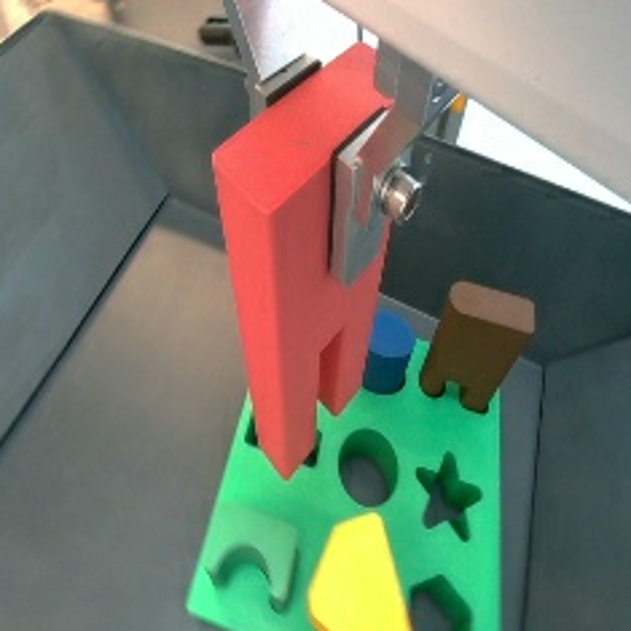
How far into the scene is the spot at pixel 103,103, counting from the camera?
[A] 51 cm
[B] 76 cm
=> A
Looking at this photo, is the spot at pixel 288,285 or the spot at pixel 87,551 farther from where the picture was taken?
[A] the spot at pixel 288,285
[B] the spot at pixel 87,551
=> B
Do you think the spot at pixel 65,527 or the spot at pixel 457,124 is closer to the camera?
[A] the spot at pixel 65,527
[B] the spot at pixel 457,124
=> A
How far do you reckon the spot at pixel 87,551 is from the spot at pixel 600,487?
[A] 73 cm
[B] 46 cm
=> B
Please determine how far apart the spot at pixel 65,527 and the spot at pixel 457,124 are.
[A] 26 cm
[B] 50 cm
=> B
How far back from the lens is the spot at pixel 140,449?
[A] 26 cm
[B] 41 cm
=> B
